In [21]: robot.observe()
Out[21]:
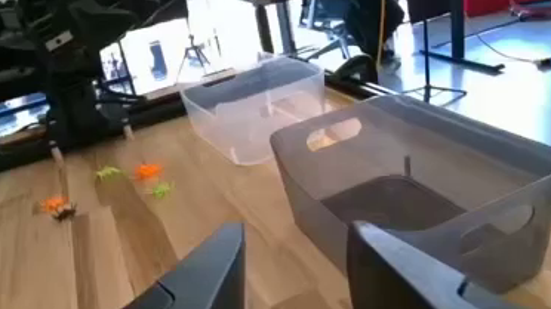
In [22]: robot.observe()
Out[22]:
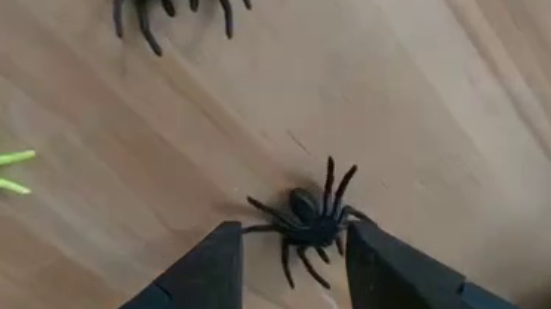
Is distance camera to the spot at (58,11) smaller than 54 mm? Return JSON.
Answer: {"estimate": false}
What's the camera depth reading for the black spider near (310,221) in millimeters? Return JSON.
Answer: {"estimate_mm": 118}
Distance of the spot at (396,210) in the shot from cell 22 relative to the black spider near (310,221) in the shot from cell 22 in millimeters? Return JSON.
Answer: {"estimate_mm": 23}
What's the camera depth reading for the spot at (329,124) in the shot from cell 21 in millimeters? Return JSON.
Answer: {"estimate_mm": 434}
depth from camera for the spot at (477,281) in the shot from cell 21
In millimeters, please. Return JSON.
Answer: {"estimate_mm": 304}
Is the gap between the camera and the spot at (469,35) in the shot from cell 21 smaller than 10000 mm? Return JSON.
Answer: {"estimate": true}
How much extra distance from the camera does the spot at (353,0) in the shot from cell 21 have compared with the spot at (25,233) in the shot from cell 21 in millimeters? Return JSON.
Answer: {"estimate_mm": 2084}
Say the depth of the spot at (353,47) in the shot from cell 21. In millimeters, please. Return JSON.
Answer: {"estimate_mm": 2874}
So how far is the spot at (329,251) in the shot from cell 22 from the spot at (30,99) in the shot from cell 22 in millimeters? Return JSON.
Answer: {"estimate_mm": 78}
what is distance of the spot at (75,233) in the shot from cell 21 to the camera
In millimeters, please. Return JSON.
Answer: {"estimate_mm": 489}
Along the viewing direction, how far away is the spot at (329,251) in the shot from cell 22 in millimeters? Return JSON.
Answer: {"estimate_mm": 124}
